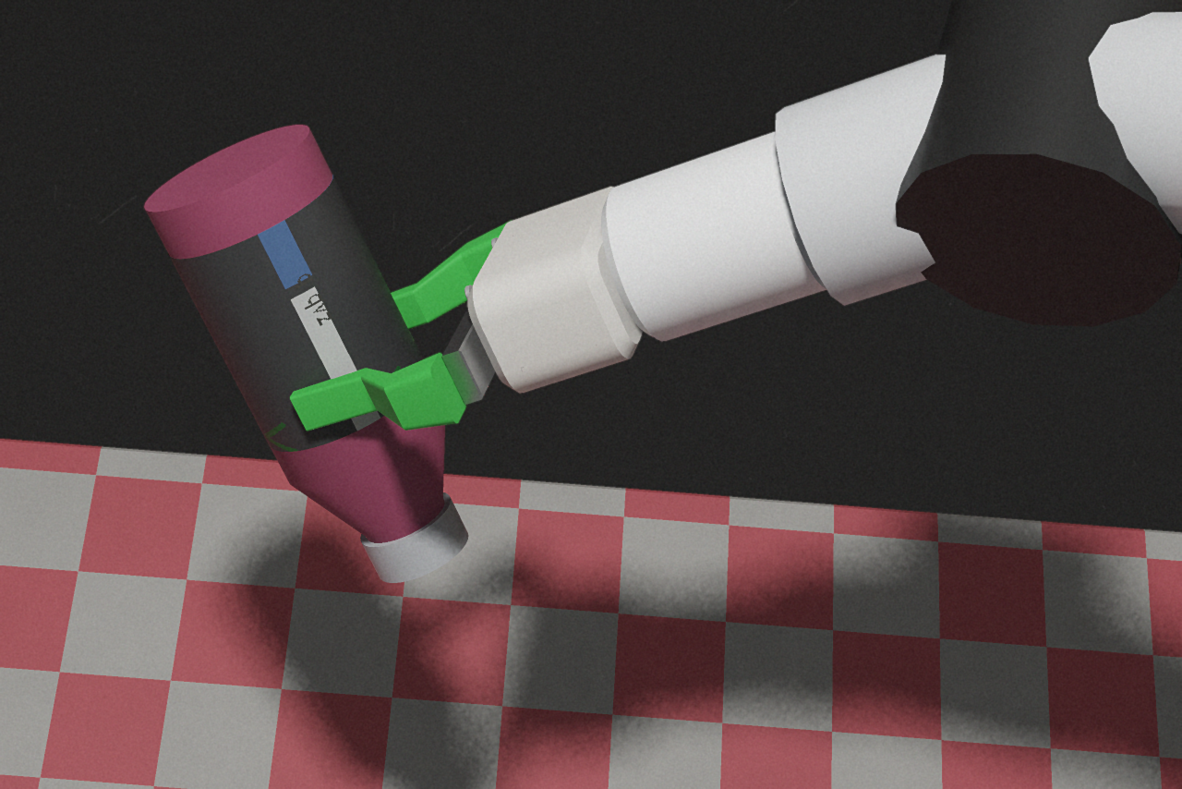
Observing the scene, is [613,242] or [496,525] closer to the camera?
[613,242]

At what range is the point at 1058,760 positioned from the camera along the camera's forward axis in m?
0.93

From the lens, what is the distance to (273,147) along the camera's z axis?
654 mm

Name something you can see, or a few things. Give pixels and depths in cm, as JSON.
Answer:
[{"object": "bottle", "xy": [307, 329], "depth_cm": 64.8}]

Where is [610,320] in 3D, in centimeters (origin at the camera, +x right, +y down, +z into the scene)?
(0.5, -2.0, 62.3)

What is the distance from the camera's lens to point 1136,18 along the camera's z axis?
0.58m

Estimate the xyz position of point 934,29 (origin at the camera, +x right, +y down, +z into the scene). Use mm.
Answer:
(330, -350, 2220)

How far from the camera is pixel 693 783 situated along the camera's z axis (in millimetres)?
915

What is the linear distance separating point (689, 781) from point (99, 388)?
1.17 meters

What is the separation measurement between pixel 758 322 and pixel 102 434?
0.58 metres

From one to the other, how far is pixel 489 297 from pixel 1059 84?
0.16 meters

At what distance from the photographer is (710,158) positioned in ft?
2.06

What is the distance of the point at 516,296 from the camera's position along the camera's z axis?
24.61 inches

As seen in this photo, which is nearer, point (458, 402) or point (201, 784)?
point (458, 402)

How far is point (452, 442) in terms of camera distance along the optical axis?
1972 millimetres

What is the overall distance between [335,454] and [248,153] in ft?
0.29

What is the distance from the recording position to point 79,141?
2100 millimetres

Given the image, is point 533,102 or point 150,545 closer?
point 150,545
